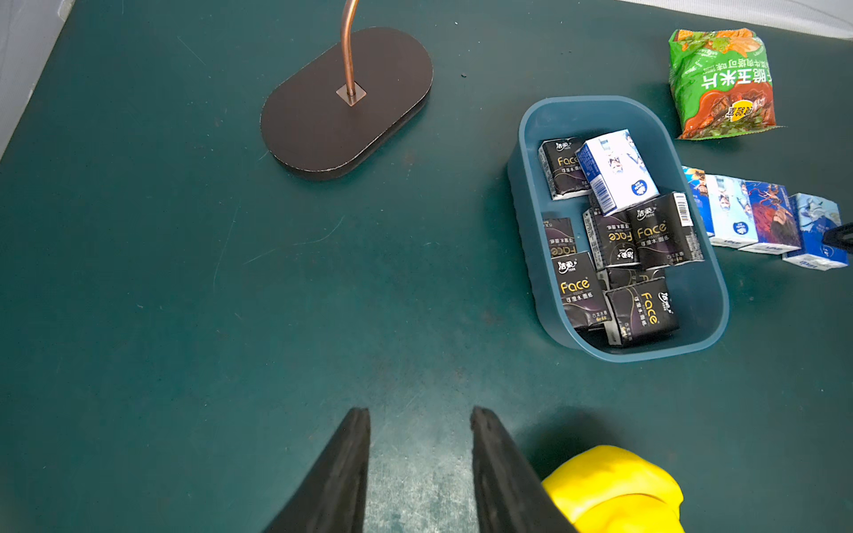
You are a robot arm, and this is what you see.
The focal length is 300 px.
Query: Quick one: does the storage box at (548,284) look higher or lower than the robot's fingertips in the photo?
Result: higher
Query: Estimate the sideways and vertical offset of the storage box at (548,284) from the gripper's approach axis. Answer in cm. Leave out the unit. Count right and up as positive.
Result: [+11.1, -4.9]
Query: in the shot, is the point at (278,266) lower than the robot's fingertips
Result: no
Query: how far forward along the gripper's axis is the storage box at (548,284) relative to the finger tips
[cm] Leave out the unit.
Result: 16.2
